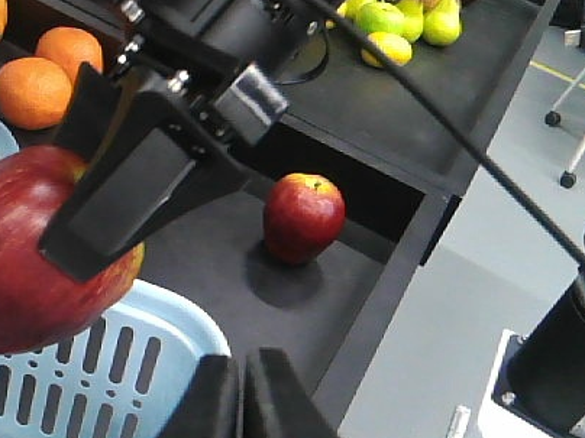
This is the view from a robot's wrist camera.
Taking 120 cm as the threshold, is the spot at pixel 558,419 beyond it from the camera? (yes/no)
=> No.
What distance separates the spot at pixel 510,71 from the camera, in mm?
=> About 1100 mm.
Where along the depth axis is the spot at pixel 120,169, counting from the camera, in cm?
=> About 26.3 cm.
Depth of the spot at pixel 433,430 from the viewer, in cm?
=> About 162.5 cm.
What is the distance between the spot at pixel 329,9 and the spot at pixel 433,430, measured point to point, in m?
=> About 1.475 m.
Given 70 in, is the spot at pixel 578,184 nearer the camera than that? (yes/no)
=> No.
